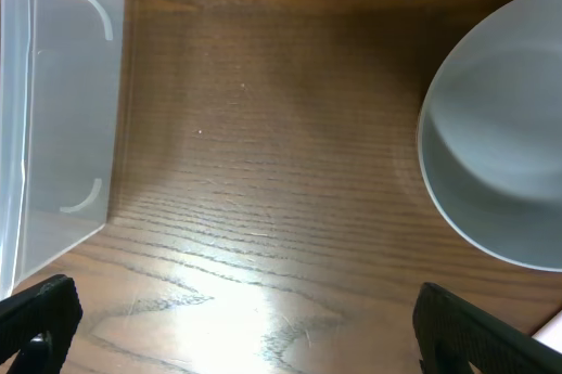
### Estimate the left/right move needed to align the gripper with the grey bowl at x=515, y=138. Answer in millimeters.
Right: 146 millimetres

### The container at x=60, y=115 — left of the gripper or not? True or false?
True

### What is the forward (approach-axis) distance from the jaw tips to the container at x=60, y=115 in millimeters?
158 millimetres

